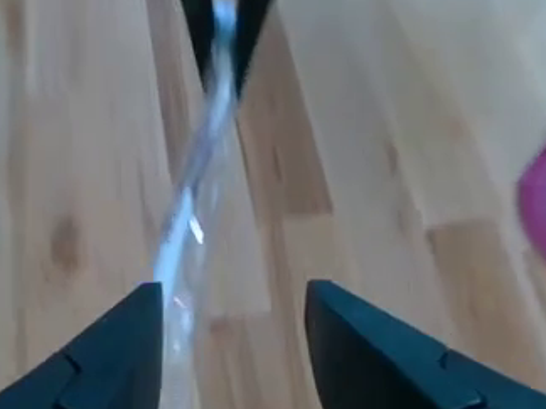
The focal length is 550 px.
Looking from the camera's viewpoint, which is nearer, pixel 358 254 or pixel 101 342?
pixel 101 342

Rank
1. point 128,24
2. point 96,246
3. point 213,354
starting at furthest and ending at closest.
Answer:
point 128,24
point 96,246
point 213,354

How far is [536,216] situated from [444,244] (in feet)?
0.170

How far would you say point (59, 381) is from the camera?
62 millimetres

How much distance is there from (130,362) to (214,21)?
0.179 m

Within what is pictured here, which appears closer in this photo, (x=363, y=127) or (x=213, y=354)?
(x=213, y=354)

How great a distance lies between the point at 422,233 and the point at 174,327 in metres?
0.142

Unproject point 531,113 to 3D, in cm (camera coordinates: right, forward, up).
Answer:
(14.8, 34.2, 5.3)

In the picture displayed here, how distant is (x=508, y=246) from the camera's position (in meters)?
0.307

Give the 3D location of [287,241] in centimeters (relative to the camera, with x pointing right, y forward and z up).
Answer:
(0.7, 30.6, -2.0)

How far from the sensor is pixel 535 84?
0.350 m

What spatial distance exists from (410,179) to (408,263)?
0.050m

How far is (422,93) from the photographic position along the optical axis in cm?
34.6

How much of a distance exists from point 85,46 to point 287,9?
5.47 inches

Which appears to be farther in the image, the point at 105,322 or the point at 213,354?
the point at 213,354

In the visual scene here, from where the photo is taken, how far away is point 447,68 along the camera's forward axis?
354mm

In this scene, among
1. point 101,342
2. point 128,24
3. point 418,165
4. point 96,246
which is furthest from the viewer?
point 128,24

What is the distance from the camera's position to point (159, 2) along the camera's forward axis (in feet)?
1.232

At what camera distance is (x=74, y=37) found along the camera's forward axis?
1.189 ft

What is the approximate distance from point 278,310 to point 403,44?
0.621 ft

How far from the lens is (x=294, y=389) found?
27.4 centimetres

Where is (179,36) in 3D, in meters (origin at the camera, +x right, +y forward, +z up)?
(-0.063, 0.364, 0.113)

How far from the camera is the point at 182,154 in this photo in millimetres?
327
